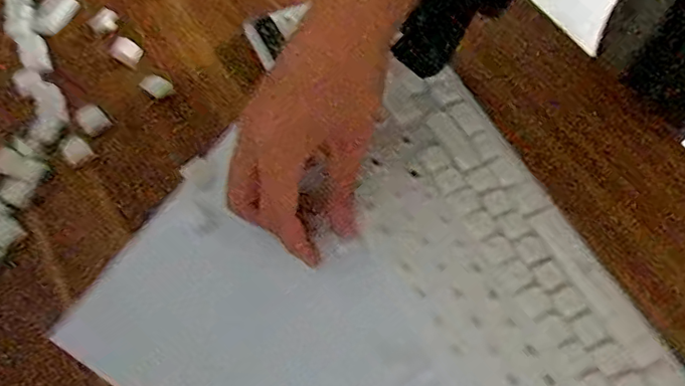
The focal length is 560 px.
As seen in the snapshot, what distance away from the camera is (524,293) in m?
0.340

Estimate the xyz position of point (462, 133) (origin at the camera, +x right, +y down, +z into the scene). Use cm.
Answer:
(8.4, -4.2, 39.7)

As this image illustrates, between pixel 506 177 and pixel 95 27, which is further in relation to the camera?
pixel 95 27

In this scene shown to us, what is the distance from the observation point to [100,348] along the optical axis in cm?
33.9

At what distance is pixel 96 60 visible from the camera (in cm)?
43.3

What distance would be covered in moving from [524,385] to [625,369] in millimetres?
59

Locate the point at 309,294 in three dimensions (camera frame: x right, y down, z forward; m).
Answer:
(-0.020, 0.062, 0.346)

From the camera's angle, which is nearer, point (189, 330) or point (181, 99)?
point (189, 330)

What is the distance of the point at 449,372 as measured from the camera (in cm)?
32.0

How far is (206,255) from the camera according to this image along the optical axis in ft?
1.195

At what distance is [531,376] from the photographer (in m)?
0.316

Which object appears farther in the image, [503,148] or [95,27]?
[95,27]

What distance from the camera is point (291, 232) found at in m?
0.355

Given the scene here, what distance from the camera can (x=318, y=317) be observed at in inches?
13.39

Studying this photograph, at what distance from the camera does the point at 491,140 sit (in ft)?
1.291

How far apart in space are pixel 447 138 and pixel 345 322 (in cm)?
14.7

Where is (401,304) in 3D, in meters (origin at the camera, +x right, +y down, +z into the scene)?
(0.036, 0.067, 0.340)

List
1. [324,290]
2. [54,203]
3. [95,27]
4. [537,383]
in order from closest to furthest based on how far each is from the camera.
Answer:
[537,383] → [324,290] → [54,203] → [95,27]

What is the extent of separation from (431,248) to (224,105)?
0.180 m

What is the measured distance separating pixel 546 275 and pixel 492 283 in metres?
0.034

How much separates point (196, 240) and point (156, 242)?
27 millimetres

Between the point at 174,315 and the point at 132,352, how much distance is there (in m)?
0.032

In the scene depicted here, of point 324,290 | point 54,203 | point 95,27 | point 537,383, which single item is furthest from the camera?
point 95,27
